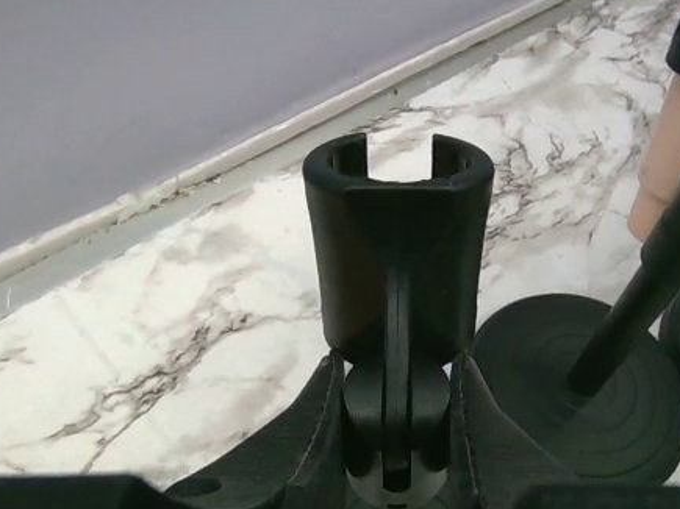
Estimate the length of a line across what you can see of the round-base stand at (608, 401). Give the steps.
Physical size ≈ 10.8 cm
Edges: (499, 312), (679, 458)
Apparent size = √((679 − 499)² + (458 − 312)²) = 232 px
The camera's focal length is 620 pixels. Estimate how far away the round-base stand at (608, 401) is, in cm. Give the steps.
Depth = focal length × physical size / apparent size = 620 × 10.8 / 232 = 28.9 cm
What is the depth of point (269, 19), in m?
0.346
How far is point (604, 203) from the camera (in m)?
0.386
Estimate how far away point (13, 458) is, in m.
0.261
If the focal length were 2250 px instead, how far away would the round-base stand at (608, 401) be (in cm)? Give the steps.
Depth = focal length × physical size / apparent size = 2250 × 10.8 / 232 = 104.7 cm
